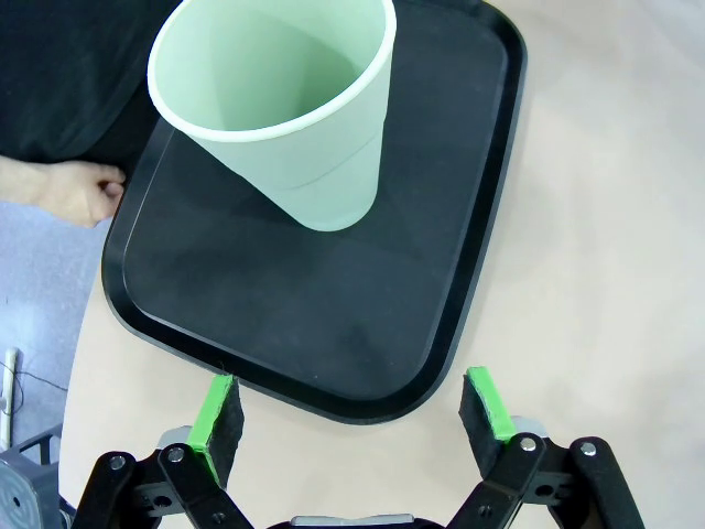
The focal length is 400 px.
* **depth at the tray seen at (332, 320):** 25.5 centimeters.
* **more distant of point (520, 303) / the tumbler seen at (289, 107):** Point (520, 303).
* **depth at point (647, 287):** 23.8 centimeters.
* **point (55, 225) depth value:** 124.8 centimeters.
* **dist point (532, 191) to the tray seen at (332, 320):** 16.4 centimeters.
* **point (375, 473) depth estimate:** 24.0 centimeters.
